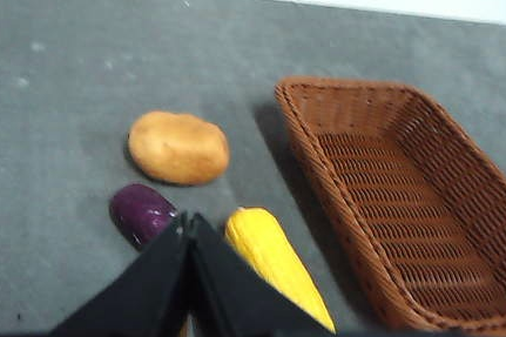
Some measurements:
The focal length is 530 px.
Which way do you tap the yellow bumpy vegetable at pixel <256, 236>, right or left in this view, to open the gap between it and the potato at pixel <177, 148>?
Options: right | left
right
Reading this photo left to right like a line of text, which comes first, the potato at pixel <177, 148> or the yellow bumpy vegetable at pixel <256, 236>?
Options: the potato | the yellow bumpy vegetable
the potato
Suppose someone pokes the basket at pixel <452, 251> so it slides right in the picture; does it go away from the centre or toward the centre of the frame?
Options: away from the centre | toward the centre
away from the centre
If rows were numbered upward starting from the bottom edge, which of the potato at pixel <177, 148> or the yellow bumpy vegetable at pixel <256, 236> would be in a higher-numbered row?
Options: the yellow bumpy vegetable | the potato
the potato
